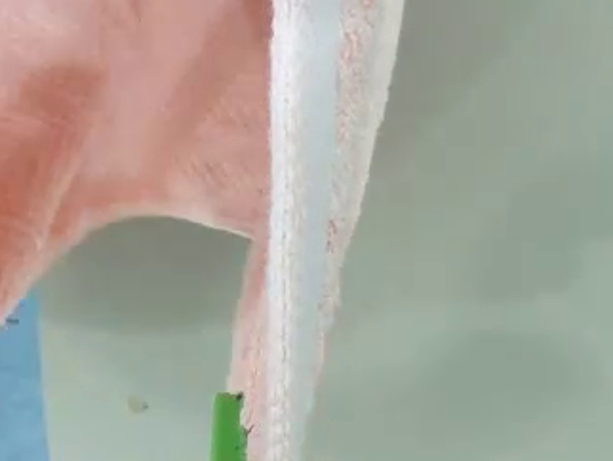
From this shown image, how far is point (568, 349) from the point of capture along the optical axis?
1.645 feet

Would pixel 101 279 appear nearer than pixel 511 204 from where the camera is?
No

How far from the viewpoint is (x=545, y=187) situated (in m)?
0.480

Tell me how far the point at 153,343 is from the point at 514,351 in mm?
300

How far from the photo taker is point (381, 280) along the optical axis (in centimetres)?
52.1

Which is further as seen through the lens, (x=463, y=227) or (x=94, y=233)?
(x=94, y=233)

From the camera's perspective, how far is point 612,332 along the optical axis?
0.491 meters

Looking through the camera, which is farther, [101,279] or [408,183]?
[101,279]

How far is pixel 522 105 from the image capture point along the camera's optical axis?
0.471 meters

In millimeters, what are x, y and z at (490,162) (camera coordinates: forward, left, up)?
(485, -133, 49)

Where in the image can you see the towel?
(301, 67)

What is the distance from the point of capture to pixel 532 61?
1.520ft

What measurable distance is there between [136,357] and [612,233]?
15.92 inches

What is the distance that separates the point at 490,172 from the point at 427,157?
0.047m

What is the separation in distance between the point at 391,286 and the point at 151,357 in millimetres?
218

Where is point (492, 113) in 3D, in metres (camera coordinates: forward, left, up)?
(0.477, -0.133, 0.084)

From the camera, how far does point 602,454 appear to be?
0.512 metres

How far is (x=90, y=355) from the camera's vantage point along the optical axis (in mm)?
595
